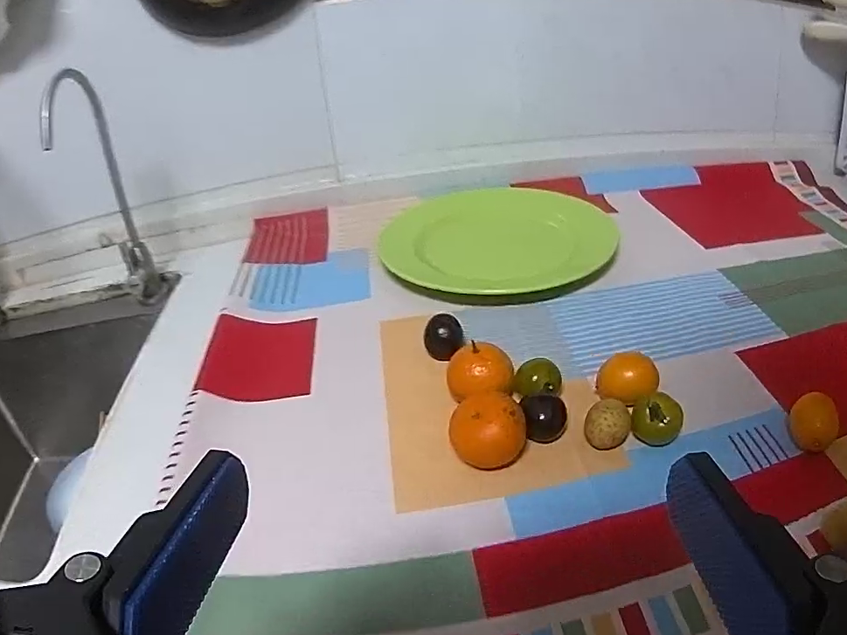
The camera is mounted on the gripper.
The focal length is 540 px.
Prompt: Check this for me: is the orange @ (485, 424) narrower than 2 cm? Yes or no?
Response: no

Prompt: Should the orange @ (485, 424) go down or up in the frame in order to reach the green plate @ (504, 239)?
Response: up

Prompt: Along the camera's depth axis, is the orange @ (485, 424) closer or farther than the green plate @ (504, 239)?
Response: closer

